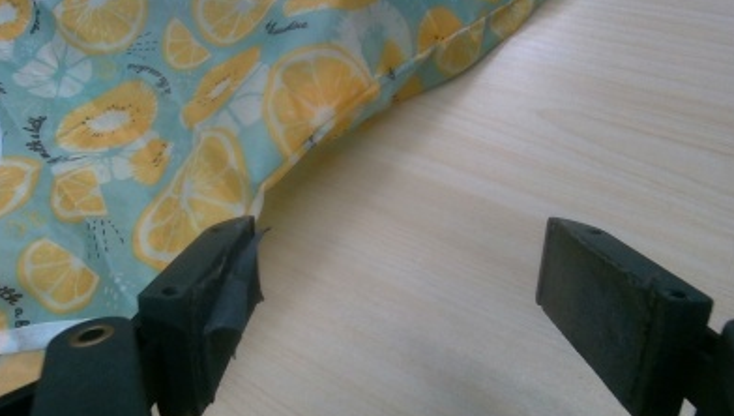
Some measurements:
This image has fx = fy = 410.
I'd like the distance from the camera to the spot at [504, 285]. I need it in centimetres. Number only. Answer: 15.1
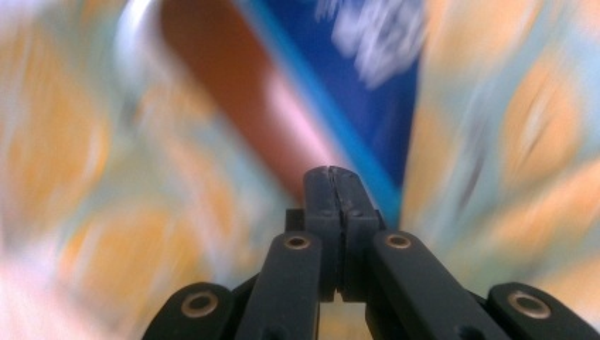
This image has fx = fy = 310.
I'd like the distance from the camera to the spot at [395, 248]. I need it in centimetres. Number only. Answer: 6.8
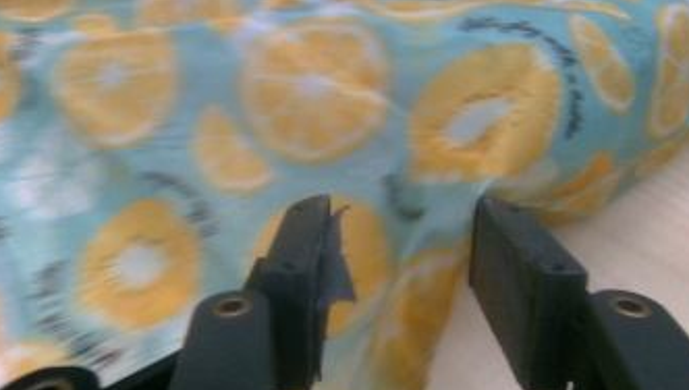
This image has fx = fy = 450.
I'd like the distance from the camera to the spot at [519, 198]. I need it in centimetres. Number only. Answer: 14.8
